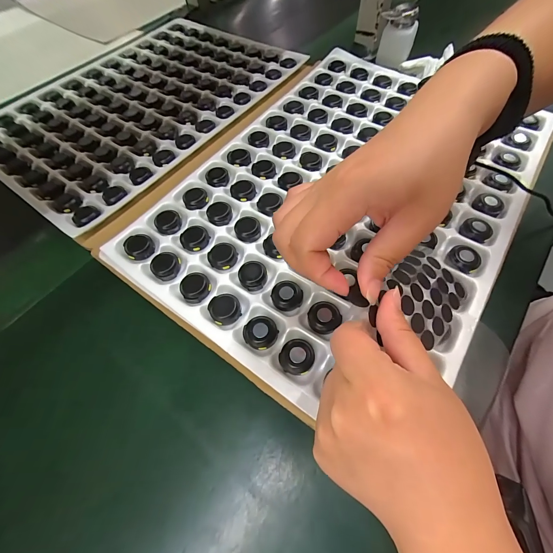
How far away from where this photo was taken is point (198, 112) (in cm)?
45.5

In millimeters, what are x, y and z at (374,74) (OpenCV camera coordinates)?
(161, -331, 463)

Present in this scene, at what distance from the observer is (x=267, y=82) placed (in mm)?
489

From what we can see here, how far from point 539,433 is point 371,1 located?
0.62 meters

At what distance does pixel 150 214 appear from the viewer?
1.078ft

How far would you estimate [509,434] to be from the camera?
0.27m

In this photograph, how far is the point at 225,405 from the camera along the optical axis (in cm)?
24.9

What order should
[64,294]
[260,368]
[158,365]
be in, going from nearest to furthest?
1. [260,368]
2. [158,365]
3. [64,294]

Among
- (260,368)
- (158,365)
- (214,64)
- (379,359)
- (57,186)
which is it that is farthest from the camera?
(214,64)

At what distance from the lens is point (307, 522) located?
0.21m

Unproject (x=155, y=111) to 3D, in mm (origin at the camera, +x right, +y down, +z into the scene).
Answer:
(-198, -268, 461)

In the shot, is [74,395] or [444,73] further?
[74,395]

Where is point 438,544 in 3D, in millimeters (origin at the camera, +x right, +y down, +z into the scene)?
(71, 118, 125)

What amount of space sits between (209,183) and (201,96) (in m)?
0.23

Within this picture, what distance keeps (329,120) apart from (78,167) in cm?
36.4

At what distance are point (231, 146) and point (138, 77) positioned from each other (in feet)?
0.99

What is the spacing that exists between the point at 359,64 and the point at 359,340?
1.688 feet

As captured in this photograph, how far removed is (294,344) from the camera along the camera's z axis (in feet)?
0.82

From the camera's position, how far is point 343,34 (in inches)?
24.28

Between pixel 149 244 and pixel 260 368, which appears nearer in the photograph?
pixel 260 368

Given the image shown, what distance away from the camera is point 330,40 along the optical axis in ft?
2.00

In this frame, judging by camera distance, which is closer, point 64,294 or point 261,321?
point 261,321

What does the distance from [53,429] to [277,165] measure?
1.174 ft
